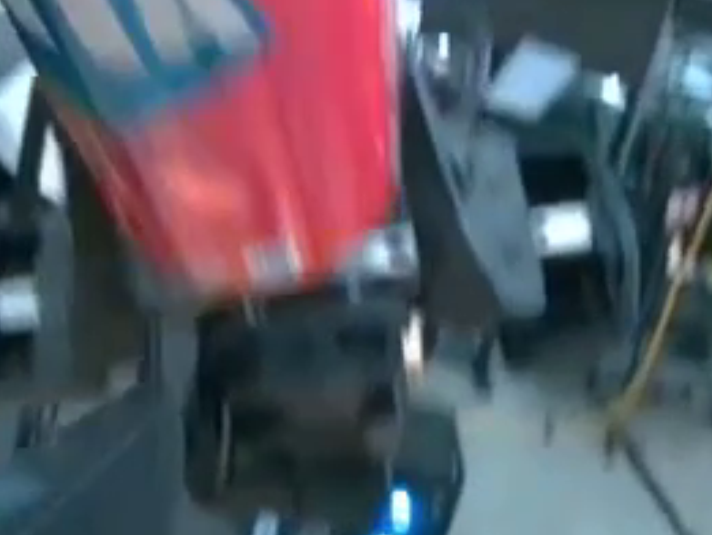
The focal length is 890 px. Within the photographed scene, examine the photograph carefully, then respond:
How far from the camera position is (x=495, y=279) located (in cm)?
22.2

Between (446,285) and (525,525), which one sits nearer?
(446,285)

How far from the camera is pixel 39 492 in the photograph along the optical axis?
0.076 m

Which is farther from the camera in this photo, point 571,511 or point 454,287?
point 571,511

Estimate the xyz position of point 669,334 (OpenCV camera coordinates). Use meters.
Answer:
(1.593, 0.339, 4.411)

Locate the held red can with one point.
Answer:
[189,39]

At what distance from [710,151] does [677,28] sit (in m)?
0.611

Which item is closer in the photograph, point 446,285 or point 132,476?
point 132,476

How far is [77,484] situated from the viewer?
0.078 metres

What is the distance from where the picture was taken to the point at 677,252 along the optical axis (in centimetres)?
433.5

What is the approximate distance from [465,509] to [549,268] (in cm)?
289.0

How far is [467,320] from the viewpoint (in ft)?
0.752

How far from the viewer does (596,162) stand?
0.875 feet

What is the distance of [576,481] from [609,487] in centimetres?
13.7

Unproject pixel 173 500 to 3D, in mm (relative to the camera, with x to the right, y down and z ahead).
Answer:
(-20, 26, 101)

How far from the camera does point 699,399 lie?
14.610ft

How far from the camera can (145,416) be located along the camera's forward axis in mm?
94

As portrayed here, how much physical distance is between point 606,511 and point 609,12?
7.607ft
